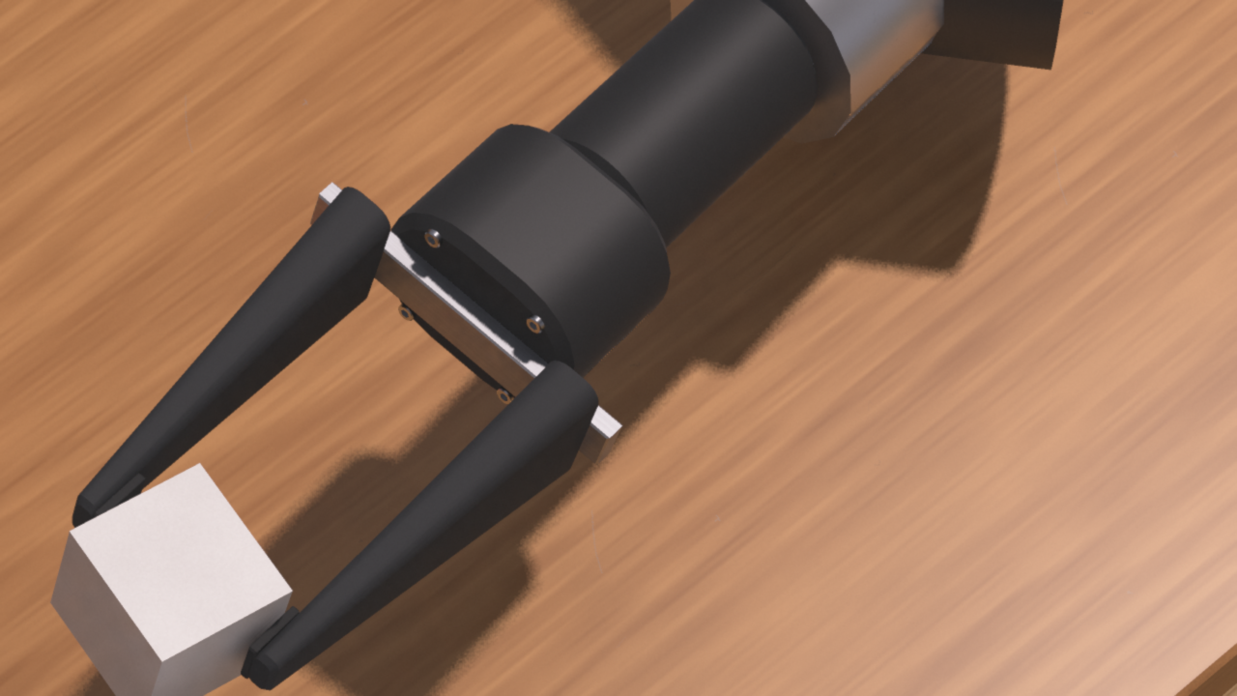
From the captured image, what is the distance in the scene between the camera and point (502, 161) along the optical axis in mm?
1232

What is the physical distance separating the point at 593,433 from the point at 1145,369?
21.0cm

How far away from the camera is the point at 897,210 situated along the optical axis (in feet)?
4.537

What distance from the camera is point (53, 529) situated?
133.1 cm

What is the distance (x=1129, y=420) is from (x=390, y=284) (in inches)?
9.22

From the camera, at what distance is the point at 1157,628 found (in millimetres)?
1322

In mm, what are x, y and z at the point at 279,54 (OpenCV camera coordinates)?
(-98, -85, 1404)

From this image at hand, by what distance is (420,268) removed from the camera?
122.8 centimetres

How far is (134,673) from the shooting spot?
45.67 inches

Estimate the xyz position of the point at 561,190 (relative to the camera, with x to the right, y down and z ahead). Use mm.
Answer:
(-14, -40, 1228)

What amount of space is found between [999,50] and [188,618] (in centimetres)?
30.2

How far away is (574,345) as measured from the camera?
3.995 ft

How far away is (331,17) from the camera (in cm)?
141.1

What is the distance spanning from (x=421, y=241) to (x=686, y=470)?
0.149 m

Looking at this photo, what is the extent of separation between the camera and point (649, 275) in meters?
1.234

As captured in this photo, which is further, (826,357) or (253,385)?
(826,357)

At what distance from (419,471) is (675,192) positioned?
0.452 feet

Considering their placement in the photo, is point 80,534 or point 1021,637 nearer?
point 80,534

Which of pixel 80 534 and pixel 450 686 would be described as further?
pixel 450 686

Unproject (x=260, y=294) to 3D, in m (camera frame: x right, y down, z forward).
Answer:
(-0.089, -0.013, 1.202)

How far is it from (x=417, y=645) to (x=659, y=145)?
16.3 cm
